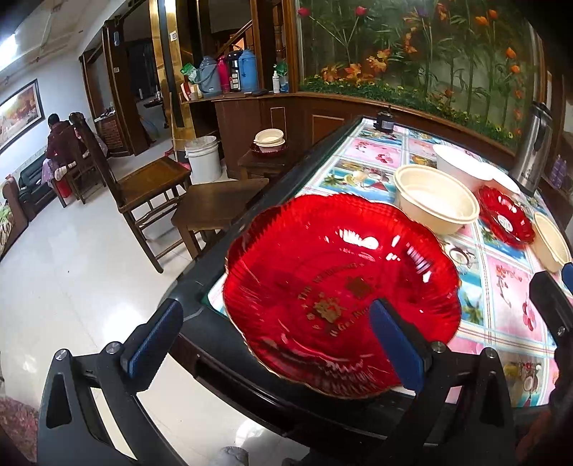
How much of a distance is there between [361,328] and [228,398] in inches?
4.87

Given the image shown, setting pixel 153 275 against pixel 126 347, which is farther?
pixel 153 275

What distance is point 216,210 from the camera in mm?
776

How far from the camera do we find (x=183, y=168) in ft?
3.438

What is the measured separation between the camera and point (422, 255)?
18.1cm

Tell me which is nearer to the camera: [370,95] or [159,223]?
[370,95]

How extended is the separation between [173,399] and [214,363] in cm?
86.9

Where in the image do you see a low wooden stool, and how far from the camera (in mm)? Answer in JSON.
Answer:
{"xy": [218, 204], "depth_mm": 797}

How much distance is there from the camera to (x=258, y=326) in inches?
6.19

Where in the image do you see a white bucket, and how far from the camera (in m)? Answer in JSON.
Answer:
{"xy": [202, 158], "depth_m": 1.719}

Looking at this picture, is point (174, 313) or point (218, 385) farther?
point (218, 385)

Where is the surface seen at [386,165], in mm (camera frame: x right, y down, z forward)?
(214, -134, 373)

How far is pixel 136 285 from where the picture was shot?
3.548 ft

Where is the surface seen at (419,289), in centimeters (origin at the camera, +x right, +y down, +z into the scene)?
(13.3, 5.0, 16.8)

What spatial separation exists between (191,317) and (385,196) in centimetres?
29.5

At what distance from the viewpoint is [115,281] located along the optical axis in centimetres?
110.5

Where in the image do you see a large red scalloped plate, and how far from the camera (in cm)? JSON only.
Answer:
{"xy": [322, 269], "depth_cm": 21.2}

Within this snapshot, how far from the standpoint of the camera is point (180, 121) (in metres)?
1.804

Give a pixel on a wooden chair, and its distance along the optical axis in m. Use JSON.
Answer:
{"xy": [154, 179], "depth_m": 0.994}

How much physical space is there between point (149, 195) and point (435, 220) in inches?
41.84

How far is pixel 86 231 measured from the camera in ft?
4.974
